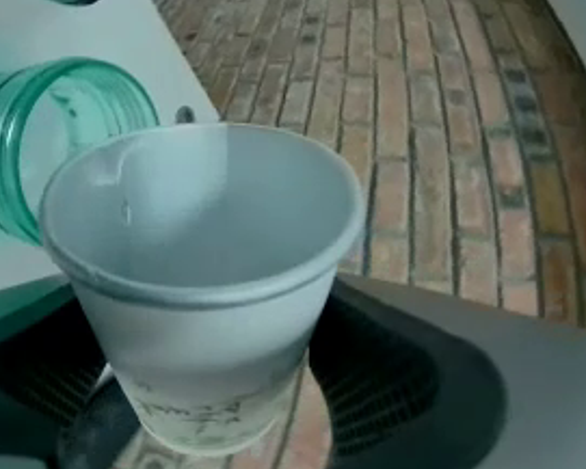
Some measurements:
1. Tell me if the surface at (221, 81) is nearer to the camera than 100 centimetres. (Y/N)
Y
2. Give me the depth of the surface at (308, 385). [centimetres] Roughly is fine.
43 centimetres
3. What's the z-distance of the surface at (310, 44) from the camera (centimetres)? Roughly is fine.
65 centimetres
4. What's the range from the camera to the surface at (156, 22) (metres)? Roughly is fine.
0.39 metres
